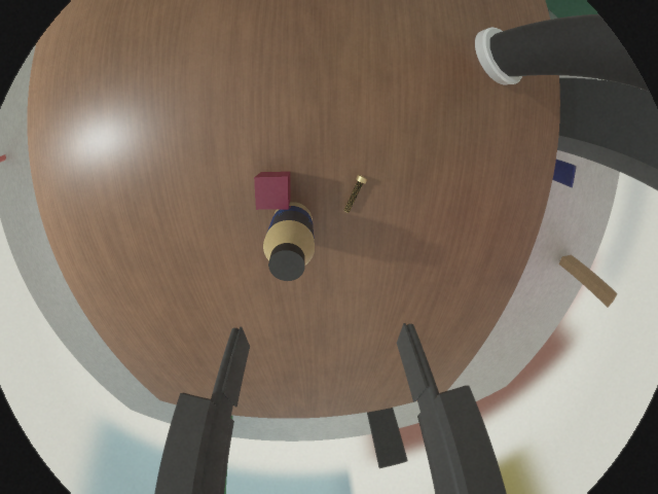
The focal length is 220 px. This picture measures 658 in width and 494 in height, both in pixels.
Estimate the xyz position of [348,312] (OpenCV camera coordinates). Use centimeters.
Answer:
(3.1, 10.6, 34.7)

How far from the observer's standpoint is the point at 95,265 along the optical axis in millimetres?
256

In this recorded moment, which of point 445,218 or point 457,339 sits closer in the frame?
point 445,218

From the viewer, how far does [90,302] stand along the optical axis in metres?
0.294

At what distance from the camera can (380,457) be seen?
1.084 metres

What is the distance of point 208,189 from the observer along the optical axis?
234 millimetres

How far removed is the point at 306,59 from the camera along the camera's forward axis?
17.7 cm

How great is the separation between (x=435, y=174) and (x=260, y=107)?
225 millimetres

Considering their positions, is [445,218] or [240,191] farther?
[445,218]

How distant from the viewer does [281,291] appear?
315 millimetres

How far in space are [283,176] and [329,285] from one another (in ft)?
0.566

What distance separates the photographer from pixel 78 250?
0.236 metres

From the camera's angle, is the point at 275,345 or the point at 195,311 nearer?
the point at 195,311

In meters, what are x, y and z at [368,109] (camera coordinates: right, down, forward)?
(0.044, -0.152, 0.211)

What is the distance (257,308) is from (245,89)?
0.991 feet

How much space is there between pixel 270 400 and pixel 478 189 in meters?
0.677

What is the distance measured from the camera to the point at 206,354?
38.0 centimetres
